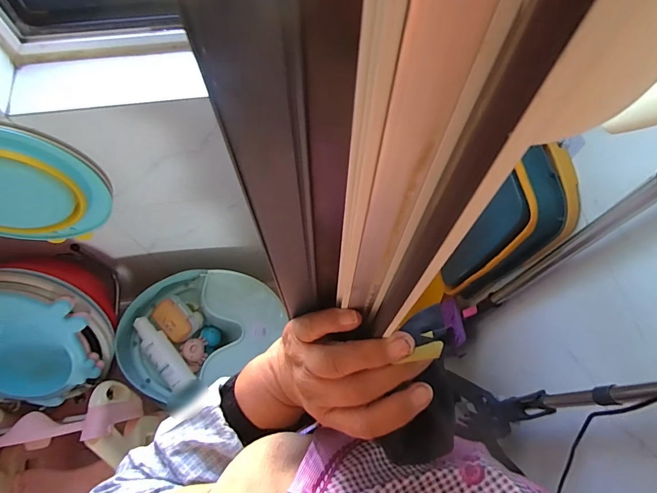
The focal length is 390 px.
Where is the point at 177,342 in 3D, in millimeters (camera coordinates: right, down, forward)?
(-405, 259, 1067)

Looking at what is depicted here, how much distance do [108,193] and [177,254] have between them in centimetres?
36.8

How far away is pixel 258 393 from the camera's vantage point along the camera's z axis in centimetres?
32.7

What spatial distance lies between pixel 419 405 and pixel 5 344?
1064 millimetres

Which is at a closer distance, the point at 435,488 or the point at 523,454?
the point at 435,488

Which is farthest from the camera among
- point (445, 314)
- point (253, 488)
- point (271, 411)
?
point (445, 314)

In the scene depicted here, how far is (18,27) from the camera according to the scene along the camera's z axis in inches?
26.02

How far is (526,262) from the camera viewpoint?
27.05 inches

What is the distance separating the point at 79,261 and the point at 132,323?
0.224m

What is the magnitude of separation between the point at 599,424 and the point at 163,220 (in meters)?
1.065

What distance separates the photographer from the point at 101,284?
1.136 metres

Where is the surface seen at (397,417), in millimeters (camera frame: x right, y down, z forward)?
(41, 102, 230)

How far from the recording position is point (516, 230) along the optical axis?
2.101ft

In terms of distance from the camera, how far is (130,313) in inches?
41.08

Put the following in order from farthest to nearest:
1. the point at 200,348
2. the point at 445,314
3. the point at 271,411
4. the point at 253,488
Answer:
the point at 200,348
the point at 445,314
the point at 271,411
the point at 253,488

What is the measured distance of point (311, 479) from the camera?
287 millimetres

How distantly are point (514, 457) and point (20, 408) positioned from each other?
1.183 meters

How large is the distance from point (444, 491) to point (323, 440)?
0.101 metres

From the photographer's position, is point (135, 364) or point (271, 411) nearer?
point (271, 411)

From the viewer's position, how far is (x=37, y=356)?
983 mm

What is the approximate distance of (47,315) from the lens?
91.9 cm

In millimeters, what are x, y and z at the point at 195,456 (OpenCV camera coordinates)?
(-109, 173, 326)

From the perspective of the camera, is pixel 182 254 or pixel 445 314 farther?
pixel 182 254
